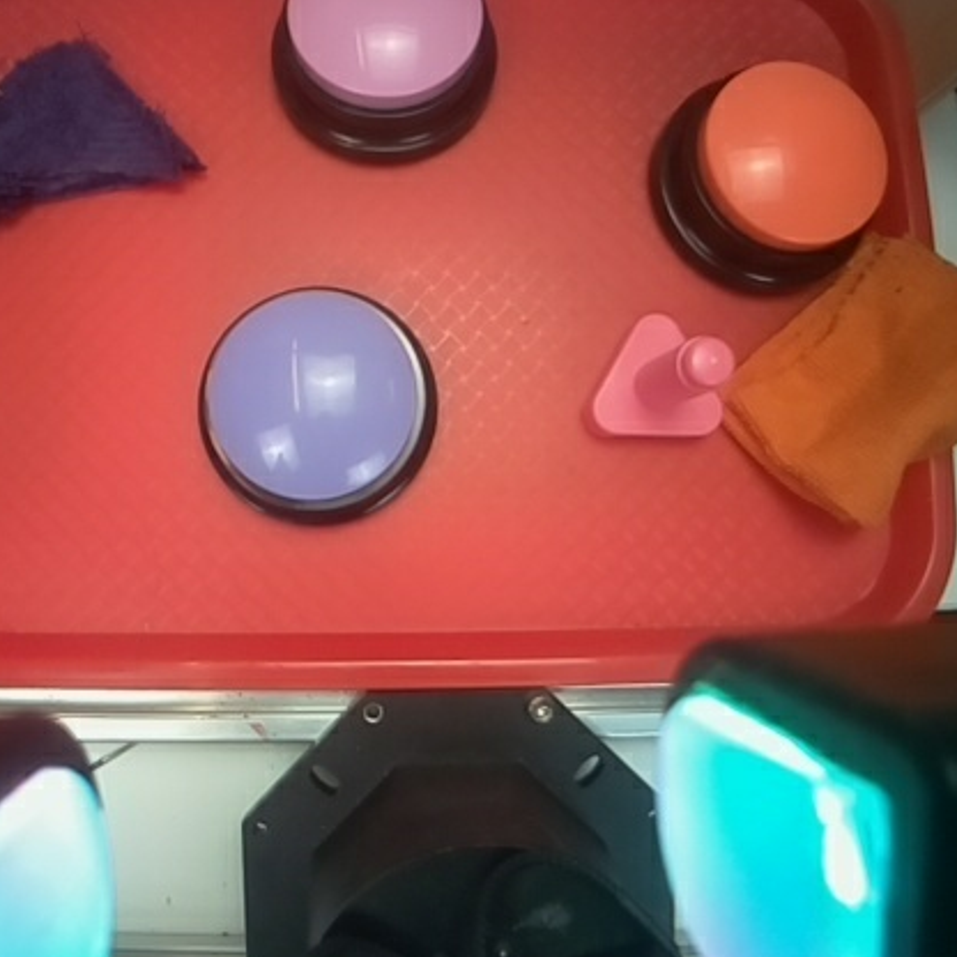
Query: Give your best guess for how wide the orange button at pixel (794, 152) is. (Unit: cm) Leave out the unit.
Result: 7.0
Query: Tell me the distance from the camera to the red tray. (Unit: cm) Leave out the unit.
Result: 27.5
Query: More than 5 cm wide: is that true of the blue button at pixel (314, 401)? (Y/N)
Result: Y
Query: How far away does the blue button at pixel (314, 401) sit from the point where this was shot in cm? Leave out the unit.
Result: 25.4
